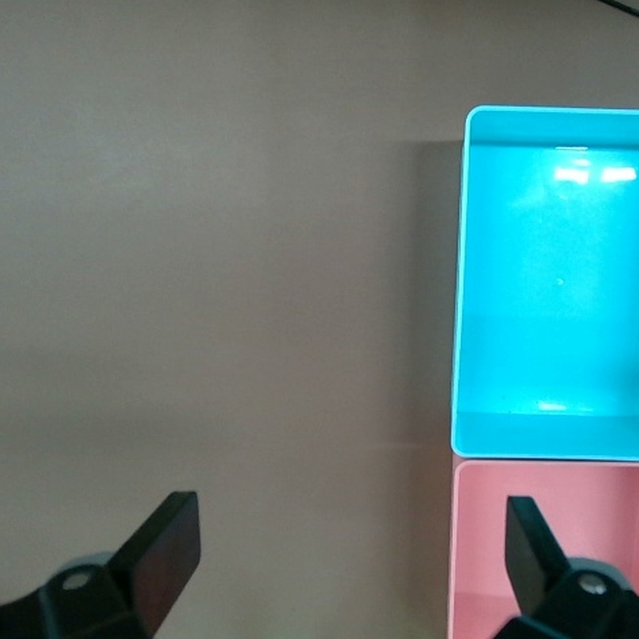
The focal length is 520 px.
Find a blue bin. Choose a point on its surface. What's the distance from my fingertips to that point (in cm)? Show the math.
Where the fingertips would meet: pixel (356, 507), depth ≈ 16.4 cm
Blue bin: pixel (596, 216), depth ≈ 56.2 cm
Ahead = object depth - fingertip depth = 56.2 - 16.4 = 39.8 cm
Right of the fingertips ≈ 23.3 cm
Down from the fingertips ≈ -16.8 cm
Total distance = √(ahead² + right² + down²) = √(39.8² + 23.3² + (-16.8)²) = 49.1 cm
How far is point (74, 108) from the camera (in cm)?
55.5
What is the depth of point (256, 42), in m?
0.543
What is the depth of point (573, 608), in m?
0.098
